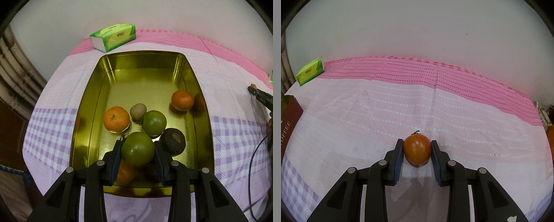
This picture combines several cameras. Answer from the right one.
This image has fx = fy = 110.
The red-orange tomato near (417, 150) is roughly 0.031 meters across.
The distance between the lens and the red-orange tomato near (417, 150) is 0.097 meters.
